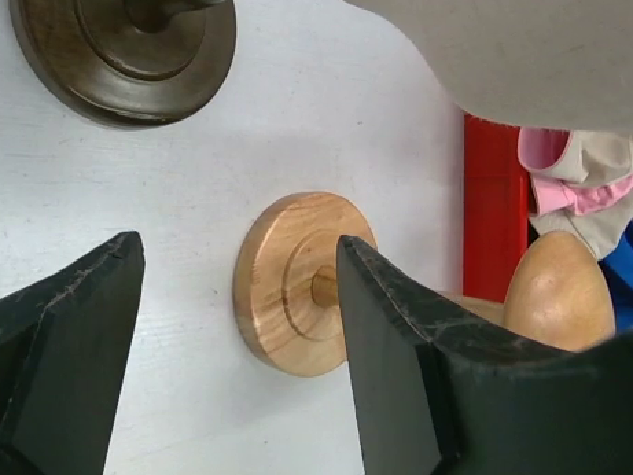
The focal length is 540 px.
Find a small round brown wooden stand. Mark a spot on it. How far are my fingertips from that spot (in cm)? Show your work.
Where the fingertips would meet: at (238, 247), depth ≈ 14.9 cm
Small round brown wooden stand: at (289, 284), depth ≈ 42.7 cm
Forward = object depth - fingertip depth = 42.7 - 14.9 = 27.8 cm
Right of the fingertips ≈ 3.0 cm
Down from the fingertips ≈ 6.1 cm
Straight-line distance = √(forward² + right² + down²) = √(27.8² + 3.0² + 6.1²) = 28.6 cm
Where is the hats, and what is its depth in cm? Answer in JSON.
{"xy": [584, 181], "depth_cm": 59.3}
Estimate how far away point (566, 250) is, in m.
0.298
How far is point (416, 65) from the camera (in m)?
0.569
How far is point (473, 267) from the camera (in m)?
0.612
